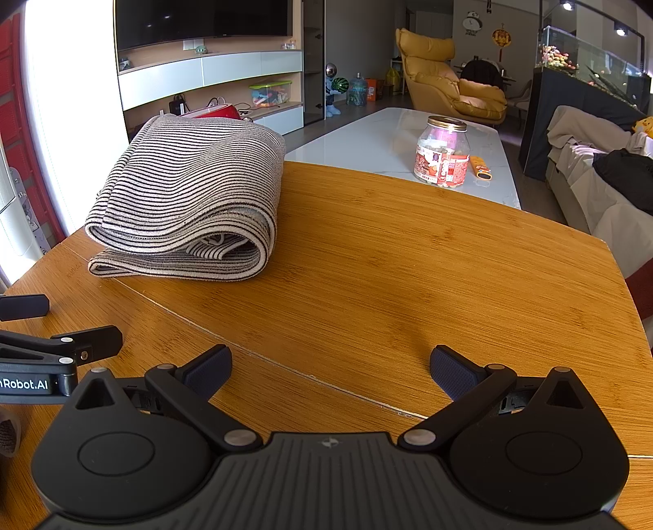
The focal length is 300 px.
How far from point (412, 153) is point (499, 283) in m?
0.674

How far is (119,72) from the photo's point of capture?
0.940 meters

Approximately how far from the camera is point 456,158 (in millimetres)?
558

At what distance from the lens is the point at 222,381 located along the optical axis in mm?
117

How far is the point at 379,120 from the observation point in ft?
3.610

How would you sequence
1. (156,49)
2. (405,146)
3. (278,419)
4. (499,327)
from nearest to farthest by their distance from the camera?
(278,419) < (499,327) < (405,146) < (156,49)

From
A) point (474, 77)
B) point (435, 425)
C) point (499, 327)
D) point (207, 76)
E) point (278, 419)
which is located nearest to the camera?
point (435, 425)

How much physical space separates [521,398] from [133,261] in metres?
0.244

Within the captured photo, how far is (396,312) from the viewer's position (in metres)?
0.180

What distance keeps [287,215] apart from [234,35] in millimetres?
2155

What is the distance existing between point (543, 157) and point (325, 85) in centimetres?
208.5

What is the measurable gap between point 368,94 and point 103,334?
4.532m

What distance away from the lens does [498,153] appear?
87.0 centimetres

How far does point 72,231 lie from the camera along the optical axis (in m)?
1.115

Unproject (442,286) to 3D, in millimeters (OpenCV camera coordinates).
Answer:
(76, 6, 197)

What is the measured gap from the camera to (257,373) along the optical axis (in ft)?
0.484

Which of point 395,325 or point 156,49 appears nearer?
point 395,325

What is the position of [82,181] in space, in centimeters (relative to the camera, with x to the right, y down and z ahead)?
(-119.3, -46.5, 105.4)

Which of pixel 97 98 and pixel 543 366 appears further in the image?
pixel 97 98

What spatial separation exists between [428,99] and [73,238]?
7.338 feet

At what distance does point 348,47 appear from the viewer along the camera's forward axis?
306.9 cm

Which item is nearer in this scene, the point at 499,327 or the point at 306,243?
the point at 499,327

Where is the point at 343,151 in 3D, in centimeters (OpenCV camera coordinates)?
(3.8, -34.0, 77.3)
